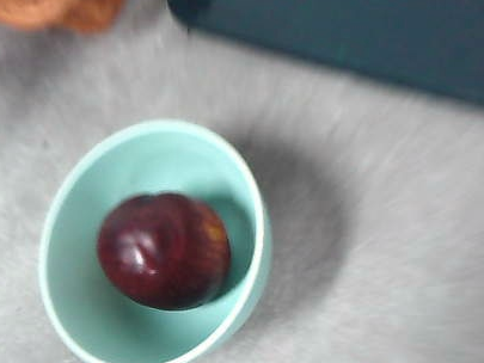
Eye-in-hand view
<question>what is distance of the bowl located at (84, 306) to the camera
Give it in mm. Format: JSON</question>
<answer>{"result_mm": 276}</answer>
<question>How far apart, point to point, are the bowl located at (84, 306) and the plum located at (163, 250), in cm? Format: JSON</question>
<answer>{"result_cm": 6.2}</answer>
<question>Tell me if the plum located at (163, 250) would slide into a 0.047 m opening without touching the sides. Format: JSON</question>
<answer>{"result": false}</answer>
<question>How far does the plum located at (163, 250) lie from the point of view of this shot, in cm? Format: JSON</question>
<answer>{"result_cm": 24.2}</answer>
